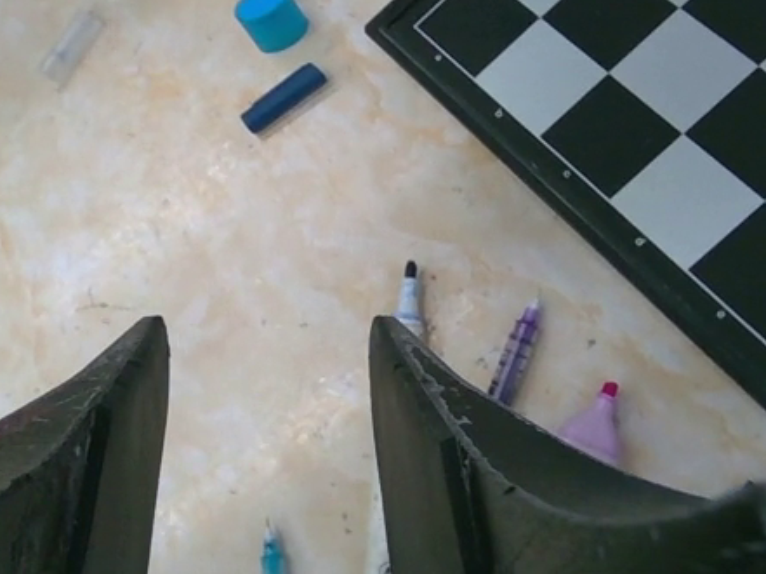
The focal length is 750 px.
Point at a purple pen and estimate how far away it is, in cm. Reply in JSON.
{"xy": [527, 326], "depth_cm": 28.6}
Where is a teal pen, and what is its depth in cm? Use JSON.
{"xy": [271, 560], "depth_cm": 29.6}
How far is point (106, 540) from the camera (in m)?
0.092
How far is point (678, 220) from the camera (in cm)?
26.5
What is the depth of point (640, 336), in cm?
27.9
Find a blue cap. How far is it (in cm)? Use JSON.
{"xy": [266, 13], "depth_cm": 32.9}
